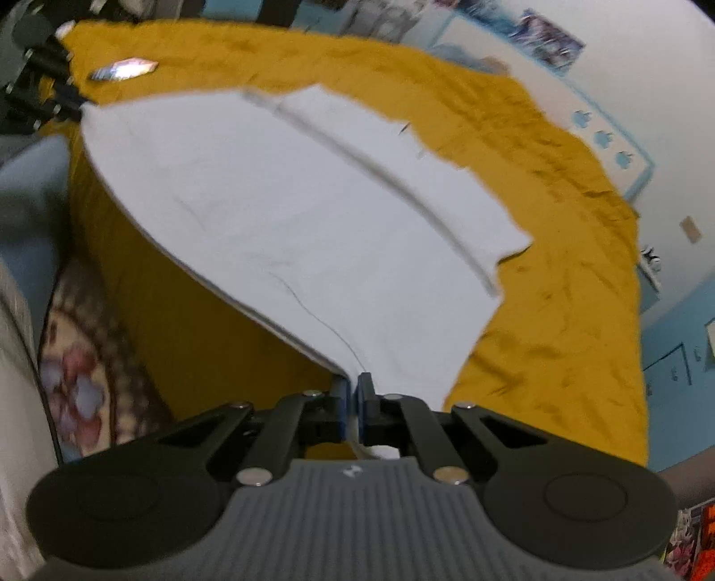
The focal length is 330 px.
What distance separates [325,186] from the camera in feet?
1.184

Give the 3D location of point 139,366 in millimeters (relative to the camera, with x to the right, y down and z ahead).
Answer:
(-209, 65, 273)

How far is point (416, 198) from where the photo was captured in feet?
1.520

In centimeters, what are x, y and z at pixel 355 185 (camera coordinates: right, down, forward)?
(0.2, -14.2, 39.5)

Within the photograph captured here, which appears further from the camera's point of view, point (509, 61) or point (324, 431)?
point (509, 61)

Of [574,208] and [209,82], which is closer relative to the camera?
[209,82]

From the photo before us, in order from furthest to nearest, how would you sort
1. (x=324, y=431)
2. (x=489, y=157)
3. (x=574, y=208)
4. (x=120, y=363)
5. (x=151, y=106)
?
(x=574, y=208), (x=489, y=157), (x=151, y=106), (x=120, y=363), (x=324, y=431)

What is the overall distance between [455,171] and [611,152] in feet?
5.225

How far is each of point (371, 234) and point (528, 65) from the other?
200.1 centimetres

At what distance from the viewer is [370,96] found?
0.737 m

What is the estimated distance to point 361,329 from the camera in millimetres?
254

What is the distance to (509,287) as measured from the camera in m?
0.433

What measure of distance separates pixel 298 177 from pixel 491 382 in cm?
29.4

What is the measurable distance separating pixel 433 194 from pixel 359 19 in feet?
6.391

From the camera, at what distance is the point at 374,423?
0.092 metres

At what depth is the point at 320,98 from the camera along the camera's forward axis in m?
0.579

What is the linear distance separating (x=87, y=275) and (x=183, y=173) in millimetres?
172

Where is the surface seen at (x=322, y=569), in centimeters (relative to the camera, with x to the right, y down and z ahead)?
(-0.4, 3.9, 3.6)

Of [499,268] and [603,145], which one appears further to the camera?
[603,145]

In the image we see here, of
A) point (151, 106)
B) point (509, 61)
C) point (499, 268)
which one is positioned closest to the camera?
point (151, 106)

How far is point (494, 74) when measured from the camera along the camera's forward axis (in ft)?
4.391

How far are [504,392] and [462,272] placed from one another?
14.9 cm

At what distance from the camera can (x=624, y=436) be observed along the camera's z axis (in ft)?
1.098
